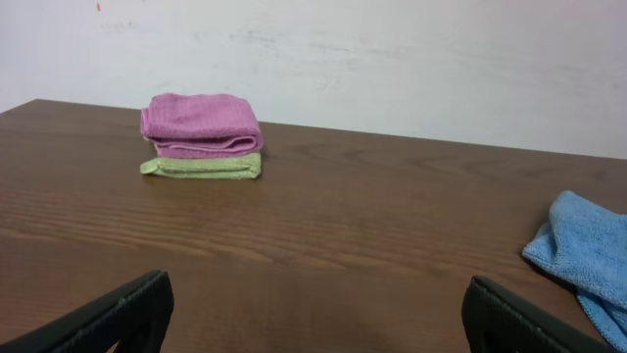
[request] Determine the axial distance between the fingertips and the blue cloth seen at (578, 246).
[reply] 8.0 in.
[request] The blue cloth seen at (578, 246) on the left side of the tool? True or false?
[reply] False.
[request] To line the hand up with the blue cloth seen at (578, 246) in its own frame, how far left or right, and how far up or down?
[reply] Right 11.2 in / down 5.7 in.
